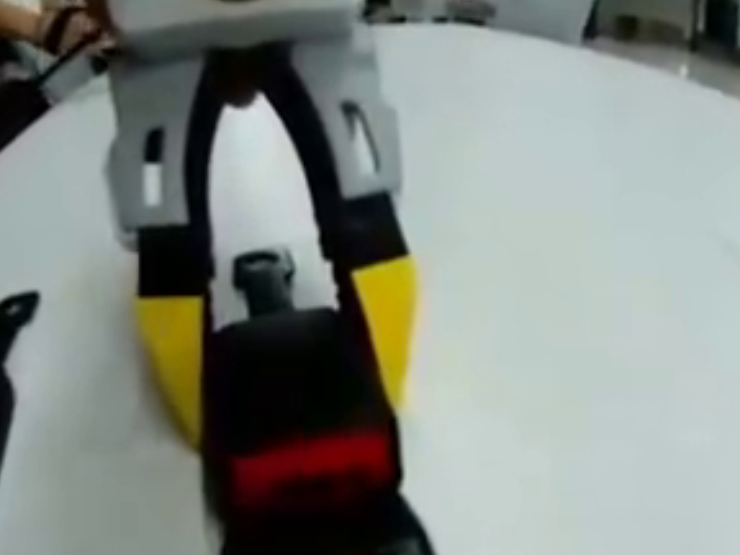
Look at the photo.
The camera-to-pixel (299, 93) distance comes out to 0.166 m.
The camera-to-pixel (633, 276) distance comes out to 0.247 m.
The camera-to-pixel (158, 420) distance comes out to 0.170 m.
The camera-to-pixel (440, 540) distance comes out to 0.130 m.
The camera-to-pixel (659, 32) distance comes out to 4.692 m.
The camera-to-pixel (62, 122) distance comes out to 0.671 m.
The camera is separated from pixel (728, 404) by 0.168 m.
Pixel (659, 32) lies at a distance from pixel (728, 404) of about 6.020 m.
